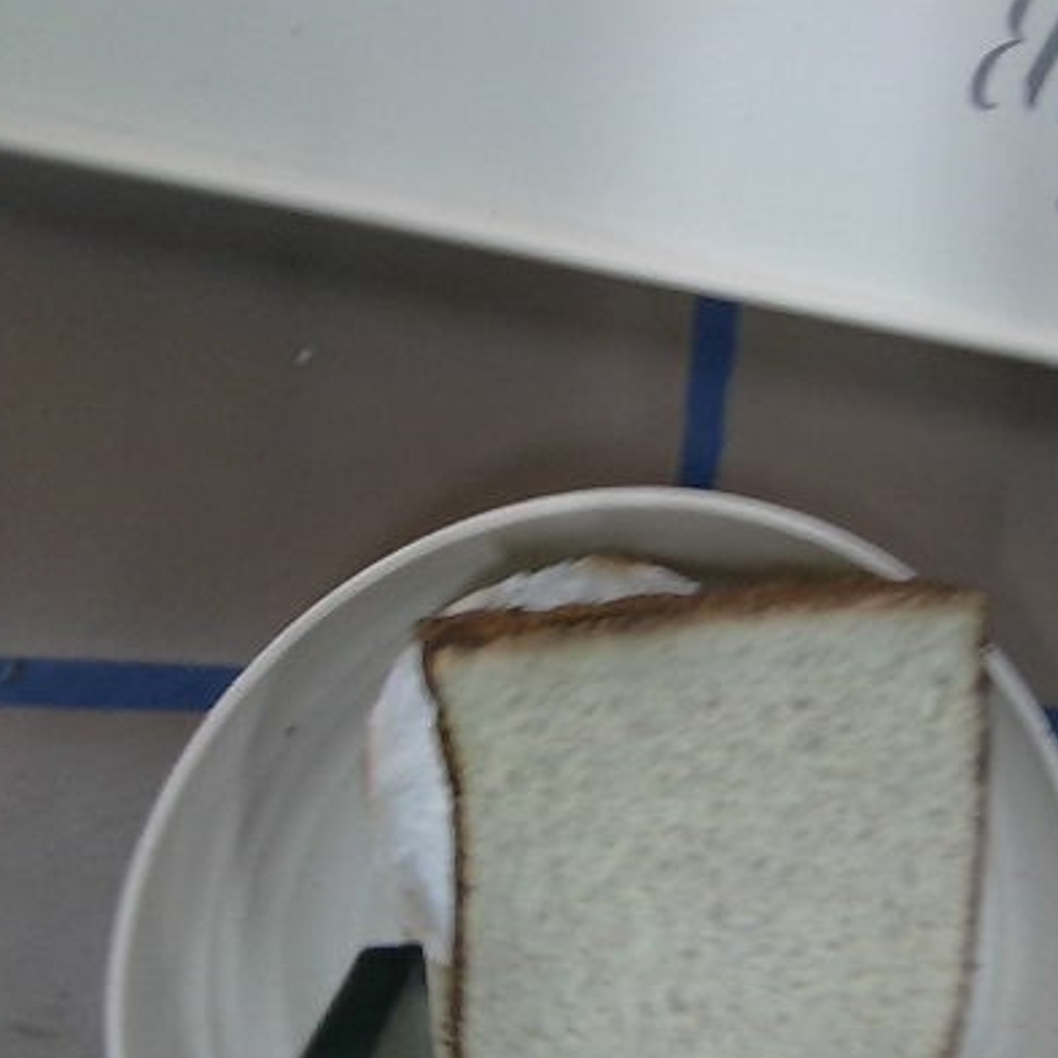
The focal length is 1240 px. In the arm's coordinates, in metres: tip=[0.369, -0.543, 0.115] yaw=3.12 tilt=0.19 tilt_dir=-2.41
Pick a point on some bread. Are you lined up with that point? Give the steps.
Bread: at (720, 787)
Where the gripper would land: (721, 846)
Gap right in the image: about 0.000 m
Gap up in the image: about 0.012 m
Image right, in the arm's axes = (cos(yaw), sin(yaw)) = (cos(3.12), sin(3.12)) = (-1.000, 0.022)
Image up, in the arm's axes = (-sin(yaw), cos(yaw)) = (-0.022, -1.000)
Move = gap right * image right + gap up * image up = 0.000 * (-1.000, 0.022) + 0.012 * (-0.022, -1.000) = (0.000, -0.012) m
Target = tip + move = (0.369, -0.543) + (0.000, -0.012) = (0.369, -0.555) m
Length of the move = sqrt(0.000^2 + (-0.012)^2) = 0.012 m
Lined up (within 0.02 m)? 0.012 < 0.02, so yes
